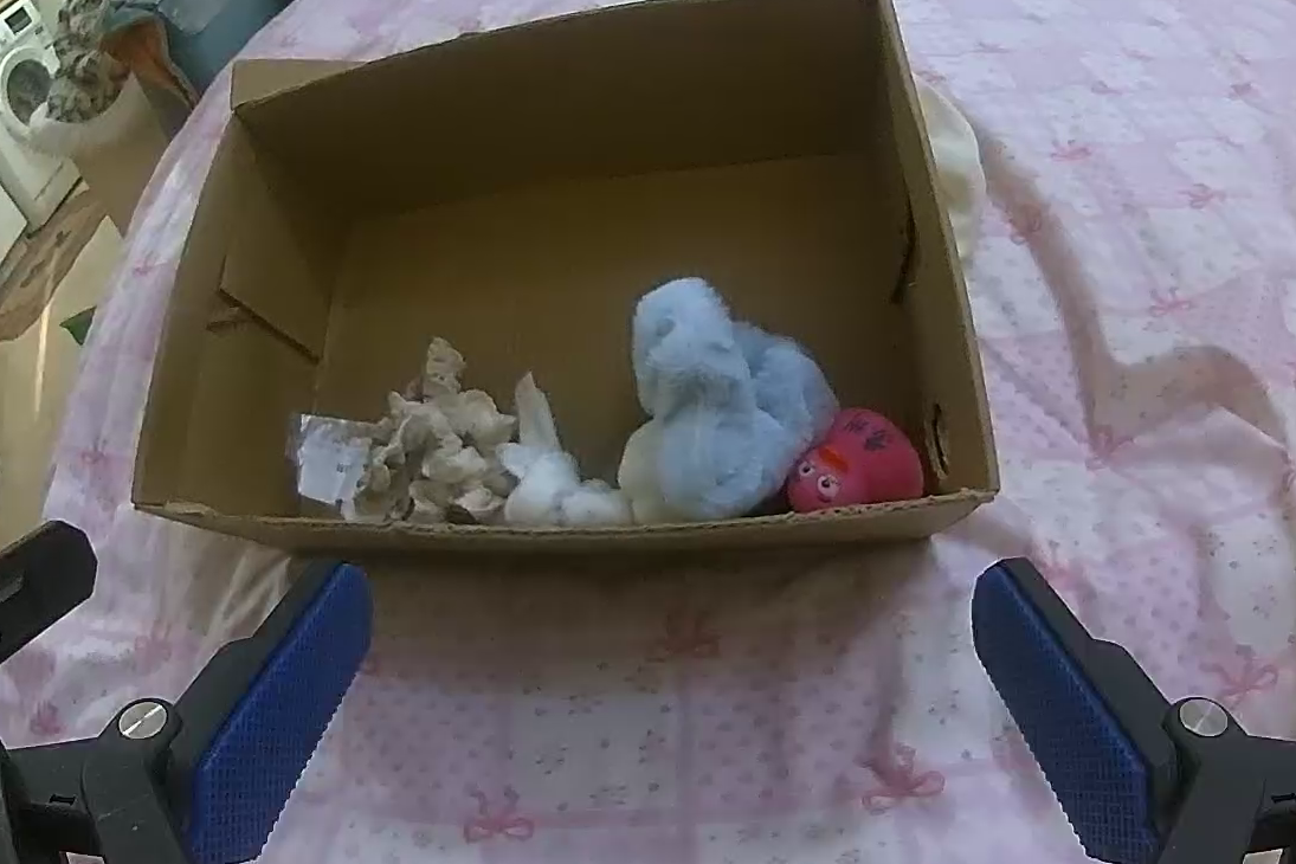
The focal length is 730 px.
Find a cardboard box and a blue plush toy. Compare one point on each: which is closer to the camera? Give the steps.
Cardboard box: pixel (496, 192), depth ≈ 34.7 cm
Blue plush toy: pixel (740, 400), depth ≈ 21.2 cm
Compare the depths: 21.2 < 34.7
Closer: blue plush toy
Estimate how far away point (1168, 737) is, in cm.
5.8
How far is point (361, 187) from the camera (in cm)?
33.3
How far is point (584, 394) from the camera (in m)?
0.300
